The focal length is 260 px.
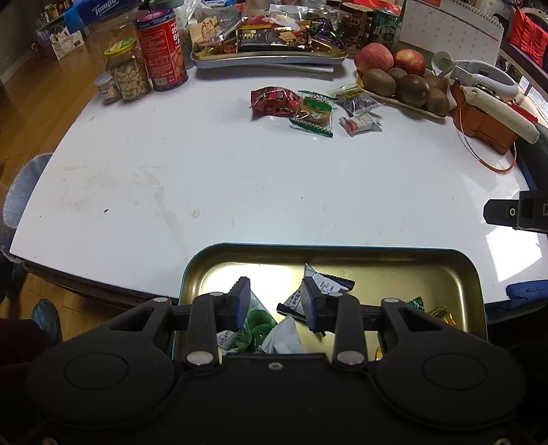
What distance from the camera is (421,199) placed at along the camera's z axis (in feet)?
0.986

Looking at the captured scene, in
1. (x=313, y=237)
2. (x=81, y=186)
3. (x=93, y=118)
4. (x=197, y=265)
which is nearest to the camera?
(x=197, y=265)

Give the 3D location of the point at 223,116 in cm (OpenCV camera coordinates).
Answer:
(-8.2, -16.6, 36.8)

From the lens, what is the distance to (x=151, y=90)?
1.369 ft

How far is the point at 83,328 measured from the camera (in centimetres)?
46.7

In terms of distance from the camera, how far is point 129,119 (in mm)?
376

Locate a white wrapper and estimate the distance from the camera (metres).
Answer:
[284,337], 0.202 metres

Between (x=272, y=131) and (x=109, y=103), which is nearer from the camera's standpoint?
(x=272, y=131)

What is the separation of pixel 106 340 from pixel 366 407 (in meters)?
0.072

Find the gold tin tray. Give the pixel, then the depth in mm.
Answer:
[376,270], 250 mm

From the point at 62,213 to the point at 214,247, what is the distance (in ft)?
0.906

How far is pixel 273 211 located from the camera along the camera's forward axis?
0.289 meters

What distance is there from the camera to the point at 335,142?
1.122 feet

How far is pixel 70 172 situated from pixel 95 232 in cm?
15.8

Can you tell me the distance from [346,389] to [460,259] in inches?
10.18

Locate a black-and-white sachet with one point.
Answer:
(320, 284)

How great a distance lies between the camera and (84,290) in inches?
10.23

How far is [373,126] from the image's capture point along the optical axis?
35.0 centimetres

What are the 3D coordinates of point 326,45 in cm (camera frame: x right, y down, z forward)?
(9.4, -33.3, 39.0)

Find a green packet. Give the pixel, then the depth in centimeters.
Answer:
(257, 322), 21.2 centimeters

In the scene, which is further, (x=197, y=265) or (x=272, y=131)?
(x=272, y=131)
